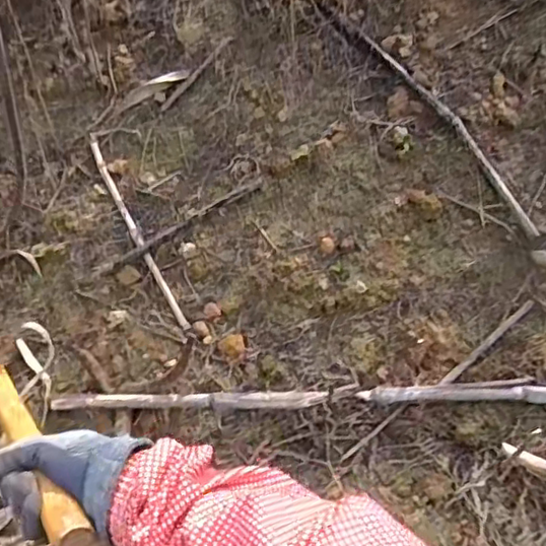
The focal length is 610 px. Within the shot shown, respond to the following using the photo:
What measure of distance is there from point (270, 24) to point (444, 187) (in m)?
0.36

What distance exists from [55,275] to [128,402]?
0.779 ft

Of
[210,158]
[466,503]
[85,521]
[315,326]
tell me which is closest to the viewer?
[85,521]

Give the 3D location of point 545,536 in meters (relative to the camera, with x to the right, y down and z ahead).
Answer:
(0.320, 0.309, 0.725)

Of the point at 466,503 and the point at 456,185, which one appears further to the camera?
the point at 456,185

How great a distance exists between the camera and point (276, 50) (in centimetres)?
93.3

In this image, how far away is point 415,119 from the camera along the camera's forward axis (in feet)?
2.91

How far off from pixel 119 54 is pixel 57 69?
0.360 feet

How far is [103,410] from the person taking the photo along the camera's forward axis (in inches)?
30.95

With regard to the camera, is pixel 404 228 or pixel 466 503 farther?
pixel 404 228

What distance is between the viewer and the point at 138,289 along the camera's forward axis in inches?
34.46

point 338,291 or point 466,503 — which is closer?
point 466,503

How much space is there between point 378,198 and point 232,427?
38.0 centimetres

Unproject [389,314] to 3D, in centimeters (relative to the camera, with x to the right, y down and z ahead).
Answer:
(16.0, 5.6, 84.1)

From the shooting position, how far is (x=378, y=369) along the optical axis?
82.4 centimetres

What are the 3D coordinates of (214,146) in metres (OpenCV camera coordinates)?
(-0.089, -0.193, 0.930)

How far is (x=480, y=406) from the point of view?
78.7 centimetres

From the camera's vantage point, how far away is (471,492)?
75.3cm

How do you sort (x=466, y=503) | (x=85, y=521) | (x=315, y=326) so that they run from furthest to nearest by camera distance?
(x=315, y=326) → (x=466, y=503) → (x=85, y=521)

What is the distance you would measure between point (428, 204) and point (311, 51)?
0.999 ft

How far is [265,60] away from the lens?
93.5cm

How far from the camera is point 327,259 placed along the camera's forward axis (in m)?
0.86

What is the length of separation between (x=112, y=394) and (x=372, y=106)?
0.55m
